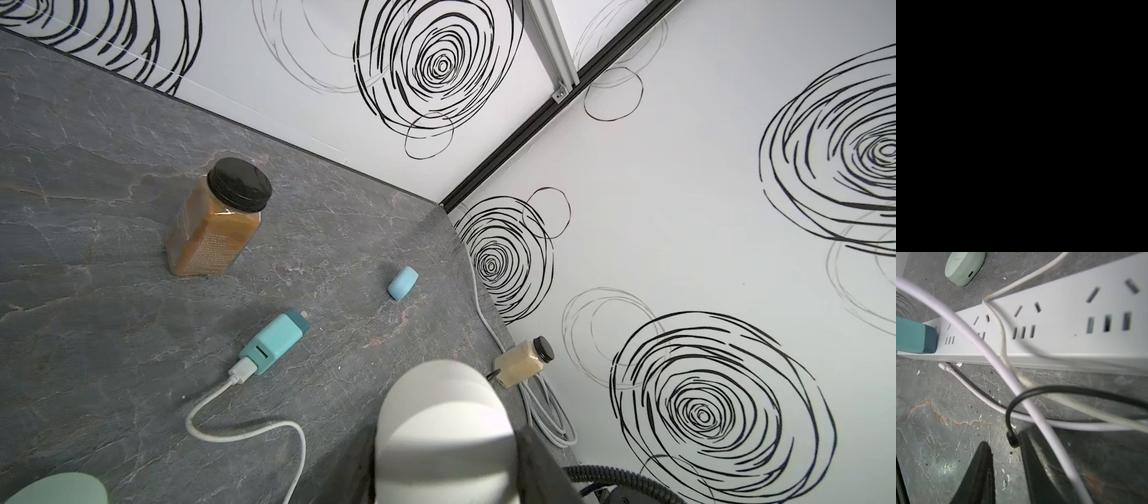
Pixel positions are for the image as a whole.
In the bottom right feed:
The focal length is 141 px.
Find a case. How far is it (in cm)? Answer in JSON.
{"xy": [964, 267], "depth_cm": 17.8}
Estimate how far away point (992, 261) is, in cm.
17.6
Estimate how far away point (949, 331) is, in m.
0.15
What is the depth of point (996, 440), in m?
0.13
